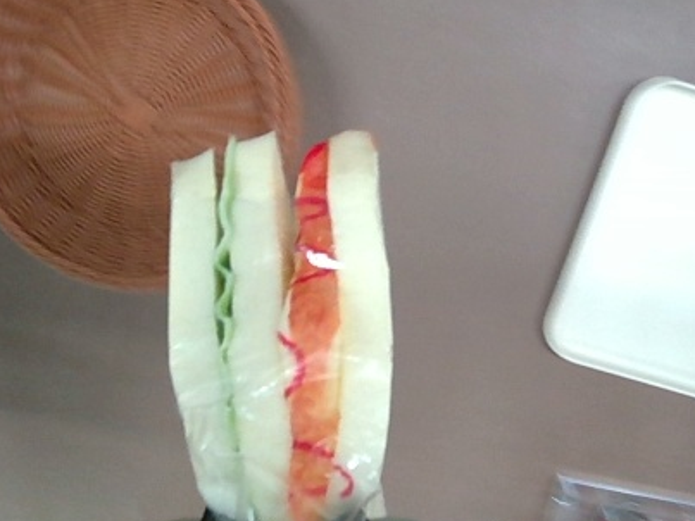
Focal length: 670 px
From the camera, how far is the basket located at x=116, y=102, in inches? Somewhere near 23.0 in.
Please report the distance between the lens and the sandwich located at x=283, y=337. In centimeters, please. 11.9 cm, roughly.
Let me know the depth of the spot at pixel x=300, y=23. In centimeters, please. I'd estimate 57.4 cm.
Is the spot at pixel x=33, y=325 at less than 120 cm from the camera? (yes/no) yes
